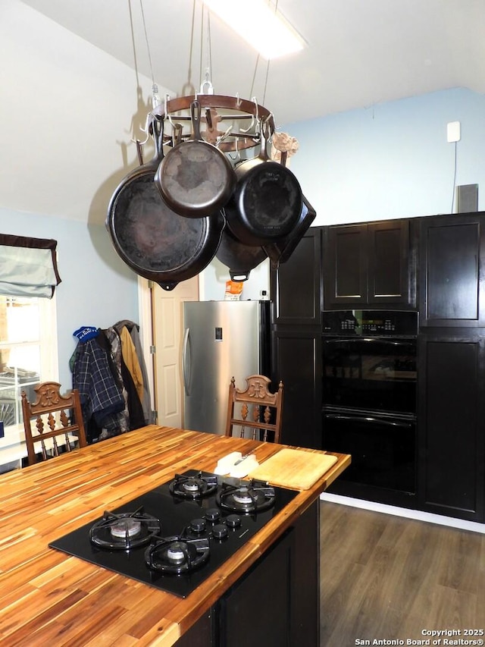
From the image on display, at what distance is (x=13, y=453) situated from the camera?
3.19 metres

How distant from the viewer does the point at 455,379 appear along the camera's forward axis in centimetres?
306

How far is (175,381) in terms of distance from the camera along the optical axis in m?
5.24

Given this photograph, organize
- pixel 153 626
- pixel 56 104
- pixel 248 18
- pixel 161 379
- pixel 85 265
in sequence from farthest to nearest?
1. pixel 161 379
2. pixel 85 265
3. pixel 56 104
4. pixel 248 18
5. pixel 153 626

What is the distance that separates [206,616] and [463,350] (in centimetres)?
246

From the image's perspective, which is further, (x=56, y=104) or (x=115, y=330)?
(x=115, y=330)

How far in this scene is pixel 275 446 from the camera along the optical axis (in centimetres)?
227

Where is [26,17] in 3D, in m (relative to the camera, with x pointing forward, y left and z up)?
(2.28, 1.06, 1.51)

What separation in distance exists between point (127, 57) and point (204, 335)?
209 cm

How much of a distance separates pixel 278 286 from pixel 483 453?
1.83m

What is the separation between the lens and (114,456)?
2115 millimetres

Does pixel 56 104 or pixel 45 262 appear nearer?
pixel 56 104

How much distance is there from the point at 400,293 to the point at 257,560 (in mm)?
2285

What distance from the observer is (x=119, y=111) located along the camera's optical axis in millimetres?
3100

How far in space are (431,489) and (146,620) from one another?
8.72 ft

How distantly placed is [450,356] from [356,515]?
4.38ft

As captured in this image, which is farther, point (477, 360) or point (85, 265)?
point (85, 265)

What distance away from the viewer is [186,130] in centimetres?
362

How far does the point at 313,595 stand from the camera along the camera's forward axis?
72.0 inches

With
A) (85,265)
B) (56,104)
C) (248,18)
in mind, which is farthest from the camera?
(85,265)

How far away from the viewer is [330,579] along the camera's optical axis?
2.61 metres

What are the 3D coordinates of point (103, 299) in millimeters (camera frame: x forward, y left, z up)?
(4215, 1267, 221)

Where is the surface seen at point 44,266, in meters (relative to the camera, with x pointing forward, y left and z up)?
(3.54, 1.51, 0.43)
